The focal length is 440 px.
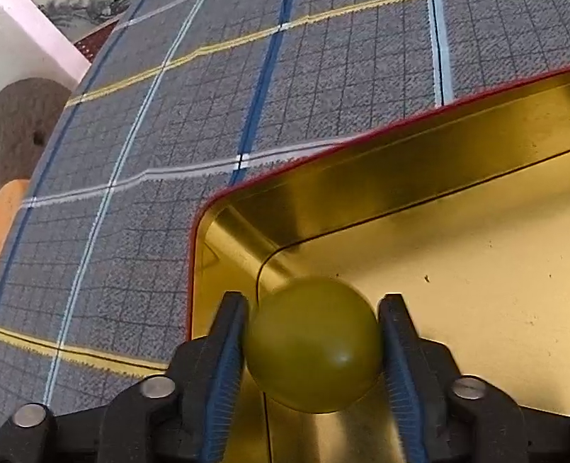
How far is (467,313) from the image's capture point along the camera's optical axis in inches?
5.40

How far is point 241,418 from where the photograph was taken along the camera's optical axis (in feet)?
0.432

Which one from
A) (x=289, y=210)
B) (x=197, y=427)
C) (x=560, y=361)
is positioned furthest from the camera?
(x=289, y=210)

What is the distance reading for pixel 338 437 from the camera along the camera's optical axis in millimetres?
138

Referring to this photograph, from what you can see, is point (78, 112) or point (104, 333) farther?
point (78, 112)

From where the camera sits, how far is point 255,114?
234mm

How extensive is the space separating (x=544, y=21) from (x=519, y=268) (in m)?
0.135

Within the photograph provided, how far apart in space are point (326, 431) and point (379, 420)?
1.9cm

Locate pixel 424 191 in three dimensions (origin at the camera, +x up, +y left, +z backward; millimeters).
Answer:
(14, -51, -152)

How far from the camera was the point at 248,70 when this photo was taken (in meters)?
0.257

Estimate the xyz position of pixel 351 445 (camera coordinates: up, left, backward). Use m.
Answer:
(-0.074, -0.022, -0.135)

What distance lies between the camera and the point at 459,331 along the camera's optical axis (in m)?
0.136

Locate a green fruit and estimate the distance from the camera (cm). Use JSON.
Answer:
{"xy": [312, 344], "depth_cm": 9.5}

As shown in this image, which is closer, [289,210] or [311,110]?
[289,210]

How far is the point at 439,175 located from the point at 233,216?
73 millimetres

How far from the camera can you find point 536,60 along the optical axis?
0.547ft

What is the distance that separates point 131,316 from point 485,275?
0.535 ft

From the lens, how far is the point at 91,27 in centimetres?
133.7
